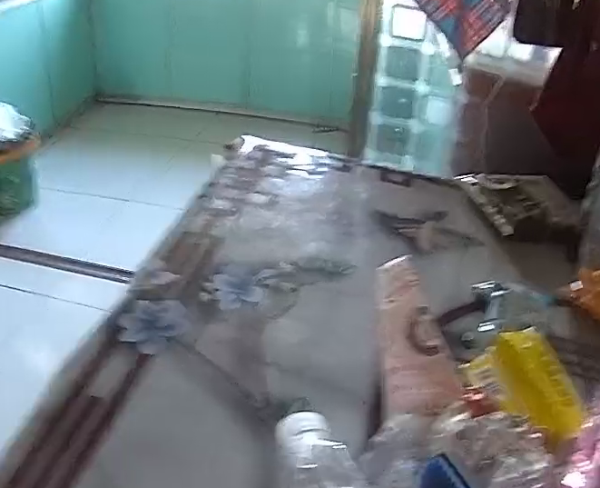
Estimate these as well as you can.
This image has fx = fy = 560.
From the camera's viewpoint, the closer of the spot at pixel <399, 358> and the spot at pixel <8, 64> is the spot at pixel <399, 358>.
The camera is separated from the spot at pixel <142, 185> by 84.2 in.
Between the spot at pixel <387, 237> and the spot at pixel <64, 409>, the one that comes first in depth is the spot at pixel <64, 409>.
In this image, the depth of the spot at pixel <483, 402> is roughly 13.7 in.
